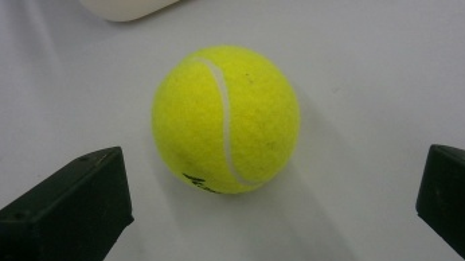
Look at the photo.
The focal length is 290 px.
**Hey, how wide's the tennis ball?**
0.061 metres.

**What is the depth value of the tennis ball?**
0.107 metres.

